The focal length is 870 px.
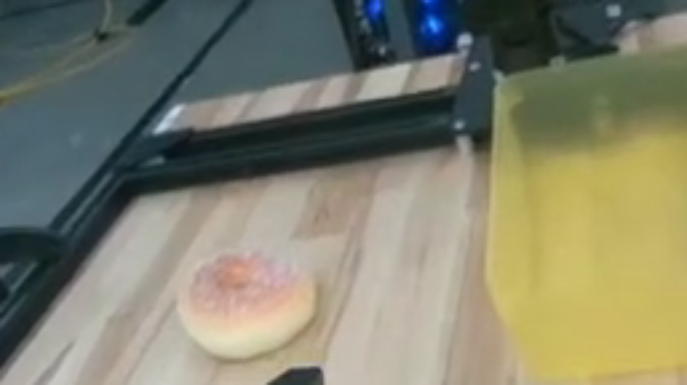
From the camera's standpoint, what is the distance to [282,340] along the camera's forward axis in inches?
21.06

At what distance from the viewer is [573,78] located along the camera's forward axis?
603 millimetres

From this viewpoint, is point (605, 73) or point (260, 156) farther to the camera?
point (260, 156)

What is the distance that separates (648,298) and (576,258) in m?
0.130

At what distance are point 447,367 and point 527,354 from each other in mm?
63

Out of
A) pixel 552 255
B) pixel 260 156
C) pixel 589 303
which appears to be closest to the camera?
pixel 589 303

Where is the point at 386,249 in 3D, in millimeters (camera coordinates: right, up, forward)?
(31, -40, 598)

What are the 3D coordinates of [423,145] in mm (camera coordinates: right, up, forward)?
(67, 38, 708)

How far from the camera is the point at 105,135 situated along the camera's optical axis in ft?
11.166

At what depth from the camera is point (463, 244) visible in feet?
1.885

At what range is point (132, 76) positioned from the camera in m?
3.902

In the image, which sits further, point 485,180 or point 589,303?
point 485,180

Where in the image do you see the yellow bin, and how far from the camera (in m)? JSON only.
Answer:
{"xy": [680, 225], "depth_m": 0.515}

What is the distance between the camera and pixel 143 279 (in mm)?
668

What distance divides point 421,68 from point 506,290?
1.515 feet

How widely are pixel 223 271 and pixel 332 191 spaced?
0.513ft

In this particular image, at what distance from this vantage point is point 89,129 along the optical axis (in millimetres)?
3510

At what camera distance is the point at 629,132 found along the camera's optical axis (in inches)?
24.06
